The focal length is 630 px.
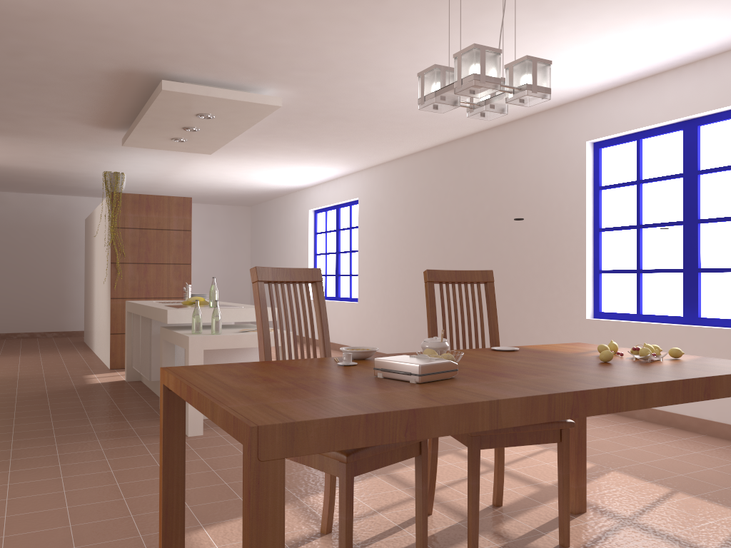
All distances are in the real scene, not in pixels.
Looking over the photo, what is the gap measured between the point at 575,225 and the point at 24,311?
375 inches

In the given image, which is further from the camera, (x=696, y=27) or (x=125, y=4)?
(x=696, y=27)

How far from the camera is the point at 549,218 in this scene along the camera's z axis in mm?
5469

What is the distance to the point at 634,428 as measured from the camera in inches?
171

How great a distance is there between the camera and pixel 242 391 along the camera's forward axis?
1546 mm

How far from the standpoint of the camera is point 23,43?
398 cm

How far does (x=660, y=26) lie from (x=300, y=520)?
334cm

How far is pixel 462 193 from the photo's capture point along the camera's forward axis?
259 inches

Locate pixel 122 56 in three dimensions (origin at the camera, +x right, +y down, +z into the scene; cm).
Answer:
(-162, -145, 422)

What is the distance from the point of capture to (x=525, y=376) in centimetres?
181

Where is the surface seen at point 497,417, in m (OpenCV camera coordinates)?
(0.30, 0.33, 1.45)

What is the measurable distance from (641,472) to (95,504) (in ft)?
8.92

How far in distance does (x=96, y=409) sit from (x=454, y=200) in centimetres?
396

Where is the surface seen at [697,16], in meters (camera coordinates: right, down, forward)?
(1.86, -1.44, 3.55)

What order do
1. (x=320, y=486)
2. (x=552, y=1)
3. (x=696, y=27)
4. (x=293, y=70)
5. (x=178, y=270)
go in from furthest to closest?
(x=178, y=270), (x=293, y=70), (x=696, y=27), (x=552, y=1), (x=320, y=486)

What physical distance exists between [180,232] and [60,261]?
485cm

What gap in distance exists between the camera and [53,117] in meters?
5.80

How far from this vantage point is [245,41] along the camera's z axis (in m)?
3.95

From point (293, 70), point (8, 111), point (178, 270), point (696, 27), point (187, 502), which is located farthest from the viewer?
point (178, 270)

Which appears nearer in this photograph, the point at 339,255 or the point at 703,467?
the point at 703,467

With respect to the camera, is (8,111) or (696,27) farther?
(8,111)

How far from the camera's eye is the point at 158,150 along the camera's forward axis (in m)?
7.29

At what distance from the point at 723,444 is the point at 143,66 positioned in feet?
14.9
